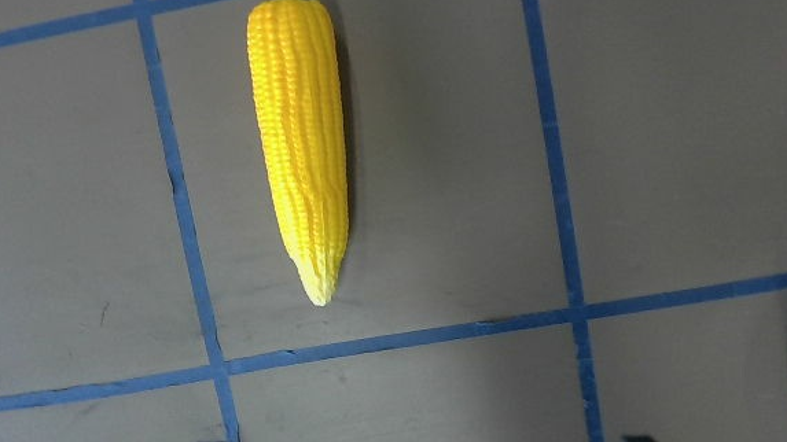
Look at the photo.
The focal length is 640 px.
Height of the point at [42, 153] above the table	0.0 cm
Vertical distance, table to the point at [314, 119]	4.3 cm
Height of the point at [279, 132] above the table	4.4 cm
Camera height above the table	40.6 cm
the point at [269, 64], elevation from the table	4.4 cm
